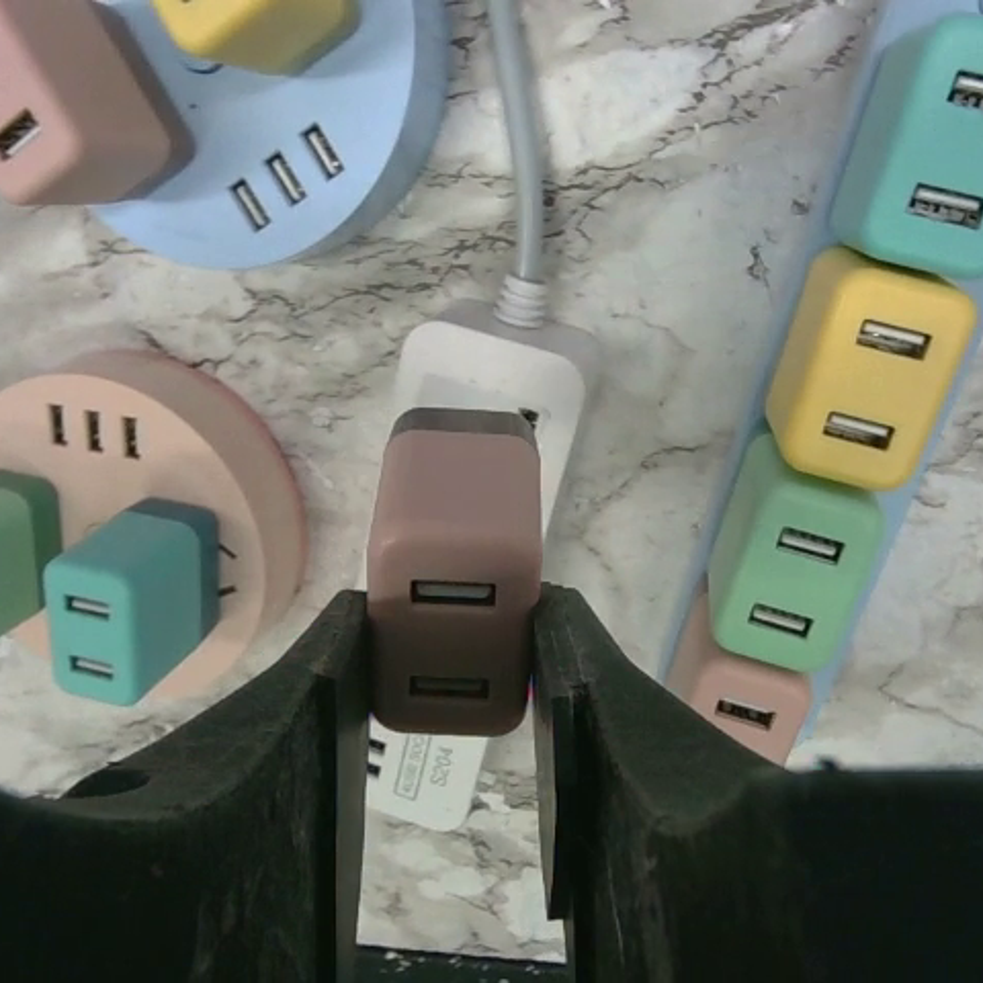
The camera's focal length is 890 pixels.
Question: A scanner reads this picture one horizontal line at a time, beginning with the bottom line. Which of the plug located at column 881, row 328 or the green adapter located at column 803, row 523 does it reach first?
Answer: the green adapter

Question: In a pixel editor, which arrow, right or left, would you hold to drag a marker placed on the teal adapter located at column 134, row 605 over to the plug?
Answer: right

